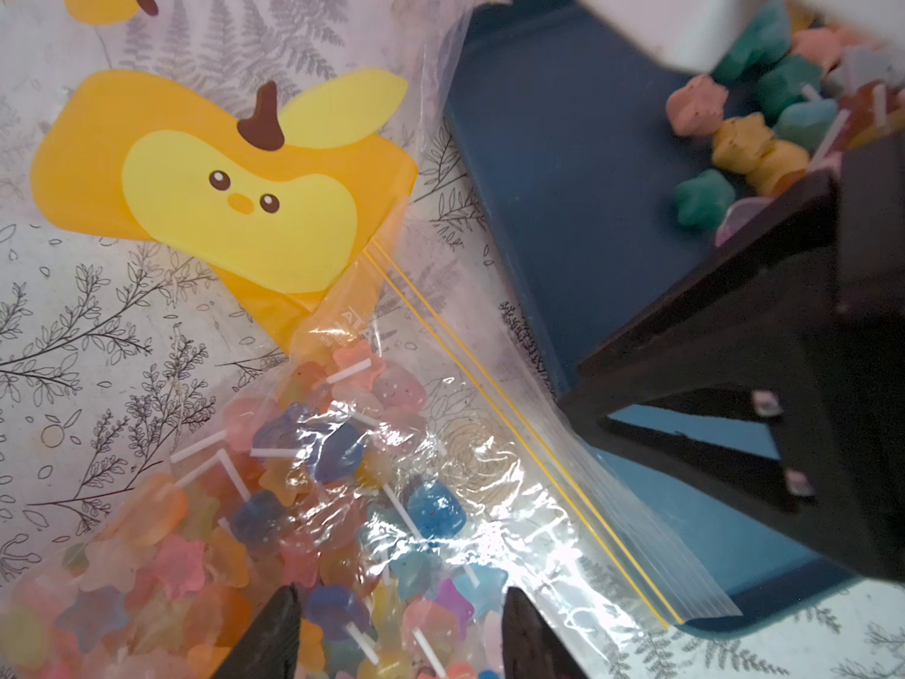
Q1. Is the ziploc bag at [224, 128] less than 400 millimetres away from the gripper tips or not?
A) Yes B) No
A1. A

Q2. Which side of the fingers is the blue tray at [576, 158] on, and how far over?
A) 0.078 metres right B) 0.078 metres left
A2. A

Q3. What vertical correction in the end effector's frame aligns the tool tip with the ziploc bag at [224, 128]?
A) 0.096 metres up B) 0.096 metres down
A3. A

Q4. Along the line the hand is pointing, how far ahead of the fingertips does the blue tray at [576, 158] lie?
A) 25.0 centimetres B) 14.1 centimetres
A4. B

